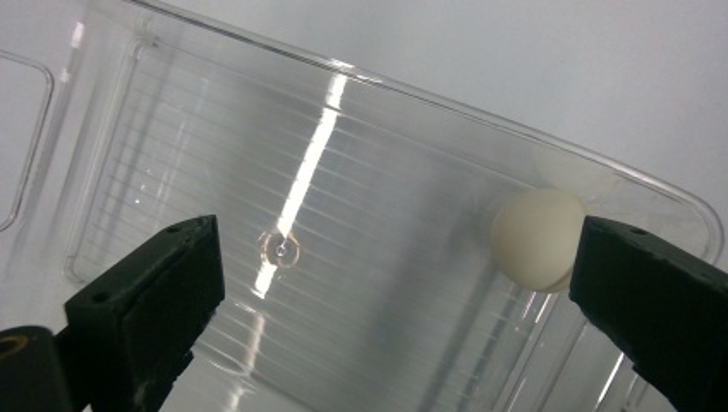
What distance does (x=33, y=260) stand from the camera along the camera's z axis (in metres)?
0.243

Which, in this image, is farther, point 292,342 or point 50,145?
point 50,145

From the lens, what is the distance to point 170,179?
0.214 m

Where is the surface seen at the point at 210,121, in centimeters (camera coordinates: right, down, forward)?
(-8.5, -4.7, 20.6)

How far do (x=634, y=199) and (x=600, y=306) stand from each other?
0.108 meters

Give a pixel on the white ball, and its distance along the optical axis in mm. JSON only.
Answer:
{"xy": [538, 237], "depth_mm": 132}

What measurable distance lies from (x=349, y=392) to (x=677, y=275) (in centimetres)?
16.8

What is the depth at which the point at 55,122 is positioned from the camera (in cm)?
23.4

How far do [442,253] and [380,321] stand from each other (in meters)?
0.047

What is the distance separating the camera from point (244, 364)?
0.209 meters

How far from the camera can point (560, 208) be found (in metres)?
0.131

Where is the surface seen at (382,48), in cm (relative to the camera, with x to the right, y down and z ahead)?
(0.9, -7.8, 18.5)

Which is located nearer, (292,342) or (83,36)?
(292,342)

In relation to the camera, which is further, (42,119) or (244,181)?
(42,119)

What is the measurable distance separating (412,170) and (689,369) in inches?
5.15

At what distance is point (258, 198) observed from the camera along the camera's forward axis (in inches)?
7.93

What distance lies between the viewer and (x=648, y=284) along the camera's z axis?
0.236ft

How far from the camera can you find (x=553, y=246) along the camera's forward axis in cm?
13.0
